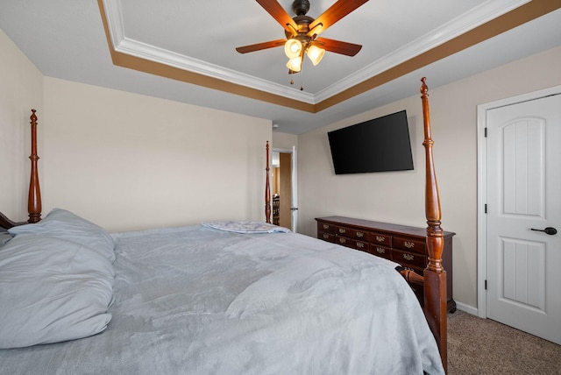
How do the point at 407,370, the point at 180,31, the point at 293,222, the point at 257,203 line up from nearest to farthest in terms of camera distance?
the point at 407,370 → the point at 180,31 → the point at 257,203 → the point at 293,222

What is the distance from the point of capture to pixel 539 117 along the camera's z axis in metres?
2.12

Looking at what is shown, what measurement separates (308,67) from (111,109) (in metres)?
2.40

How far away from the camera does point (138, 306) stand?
94 centimetres

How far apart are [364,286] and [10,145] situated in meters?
2.89

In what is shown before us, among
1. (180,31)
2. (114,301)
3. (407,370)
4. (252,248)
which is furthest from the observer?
(180,31)

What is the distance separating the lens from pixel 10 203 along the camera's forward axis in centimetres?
198

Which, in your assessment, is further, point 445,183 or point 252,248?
point 445,183

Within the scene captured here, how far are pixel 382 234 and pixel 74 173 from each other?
11.9ft

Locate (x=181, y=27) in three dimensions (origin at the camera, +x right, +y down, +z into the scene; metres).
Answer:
(-0.86, -1.40, 2.09)

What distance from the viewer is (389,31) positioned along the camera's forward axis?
2.16 m

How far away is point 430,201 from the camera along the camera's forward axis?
4.48 ft

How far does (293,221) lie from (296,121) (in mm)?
1983

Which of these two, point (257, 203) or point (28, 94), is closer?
point (28, 94)

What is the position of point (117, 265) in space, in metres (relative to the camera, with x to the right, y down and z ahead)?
(-0.99, 0.48, 1.45)

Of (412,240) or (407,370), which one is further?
(412,240)

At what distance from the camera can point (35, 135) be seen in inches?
76.2

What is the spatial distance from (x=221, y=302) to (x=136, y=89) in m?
2.94

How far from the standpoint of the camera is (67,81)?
2.64m

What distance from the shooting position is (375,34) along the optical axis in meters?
2.20

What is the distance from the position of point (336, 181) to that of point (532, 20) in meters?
2.86

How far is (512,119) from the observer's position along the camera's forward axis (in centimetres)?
227

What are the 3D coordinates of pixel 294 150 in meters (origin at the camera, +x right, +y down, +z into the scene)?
(0.30, -0.78, 5.01)
